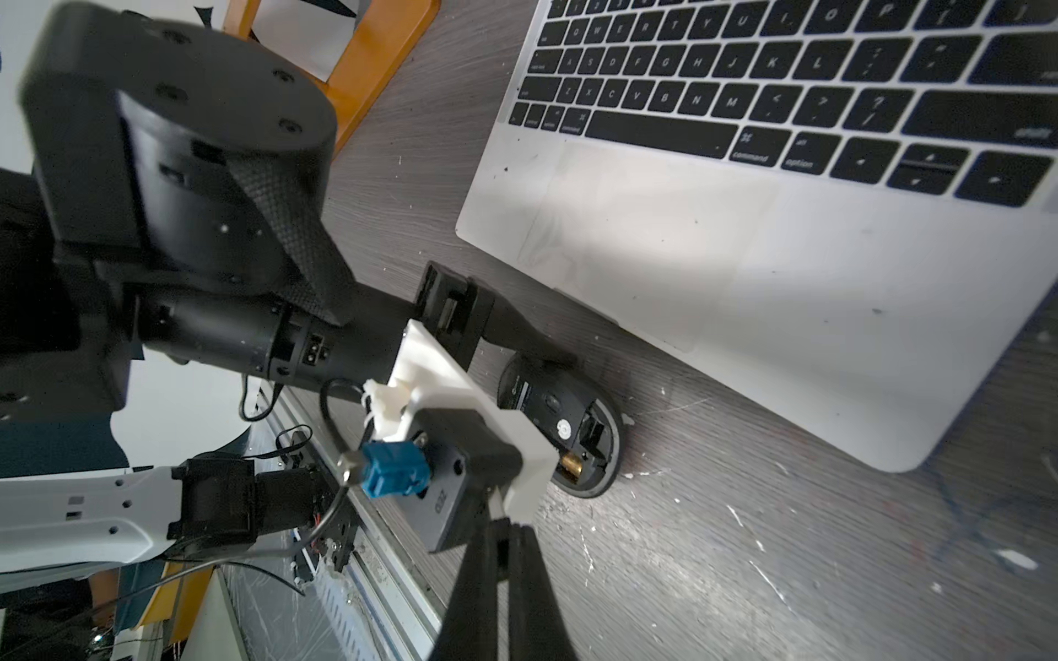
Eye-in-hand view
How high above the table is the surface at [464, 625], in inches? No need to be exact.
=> Its height is 6 inches.
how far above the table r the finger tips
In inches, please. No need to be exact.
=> The drop is 5 inches.
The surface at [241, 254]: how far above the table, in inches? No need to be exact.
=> It's 7 inches up.
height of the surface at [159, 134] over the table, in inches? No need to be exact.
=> It's 8 inches up.
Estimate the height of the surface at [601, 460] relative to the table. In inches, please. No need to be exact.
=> It's 1 inch up.
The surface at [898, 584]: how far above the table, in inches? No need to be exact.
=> It's 0 inches up.
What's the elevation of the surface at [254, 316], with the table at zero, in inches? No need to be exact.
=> Its height is 7 inches.
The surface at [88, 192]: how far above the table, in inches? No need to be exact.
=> It's 8 inches up.
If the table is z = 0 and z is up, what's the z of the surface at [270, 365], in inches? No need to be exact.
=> It's 6 inches up.
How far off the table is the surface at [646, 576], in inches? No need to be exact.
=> It's 0 inches up.
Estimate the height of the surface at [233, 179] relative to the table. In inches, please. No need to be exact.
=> Its height is 7 inches.
